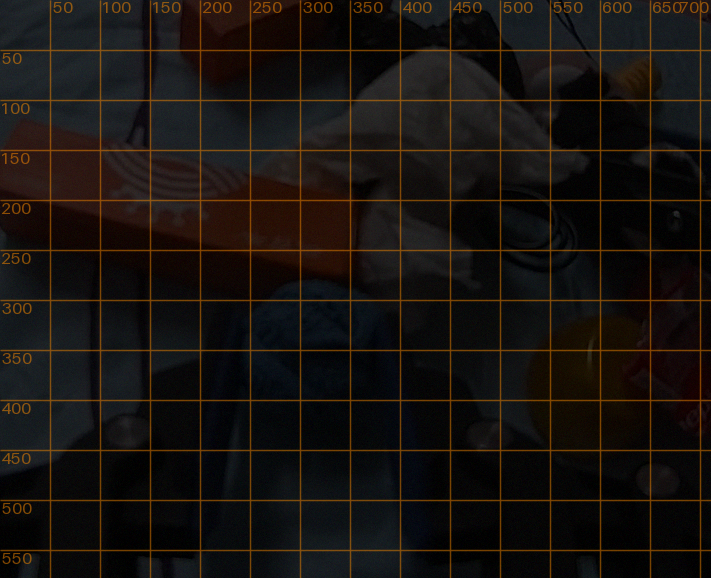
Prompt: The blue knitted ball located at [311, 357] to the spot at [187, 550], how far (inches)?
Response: It's about 1.9 inches.

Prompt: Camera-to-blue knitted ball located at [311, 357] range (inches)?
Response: 4.4 inches, roughly.

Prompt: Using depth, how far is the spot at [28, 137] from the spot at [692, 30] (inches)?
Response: Best guess: 14.8 inches.

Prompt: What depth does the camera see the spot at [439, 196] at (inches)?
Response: I'd estimate 5.2 inches.

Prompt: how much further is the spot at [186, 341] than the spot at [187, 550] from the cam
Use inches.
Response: Around 2.6 inches deeper.

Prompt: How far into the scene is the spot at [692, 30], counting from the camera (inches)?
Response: Depth: 11.6 inches.

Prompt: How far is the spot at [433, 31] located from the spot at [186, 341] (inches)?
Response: I'd say 4.5 inches.

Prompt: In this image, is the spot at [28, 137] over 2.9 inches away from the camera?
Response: yes

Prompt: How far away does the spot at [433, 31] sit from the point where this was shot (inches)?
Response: 6.2 inches, roughly.

